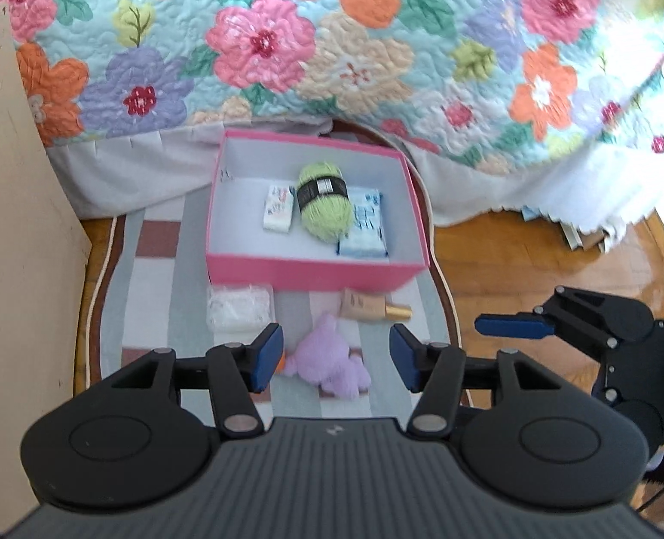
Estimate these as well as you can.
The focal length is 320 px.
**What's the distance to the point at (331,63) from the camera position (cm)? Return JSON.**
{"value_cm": 36}

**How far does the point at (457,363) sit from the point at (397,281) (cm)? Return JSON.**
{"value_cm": 37}

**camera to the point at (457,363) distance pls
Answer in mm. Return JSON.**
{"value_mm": 90}

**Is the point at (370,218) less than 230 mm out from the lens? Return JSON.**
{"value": false}

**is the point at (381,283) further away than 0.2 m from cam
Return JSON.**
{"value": true}

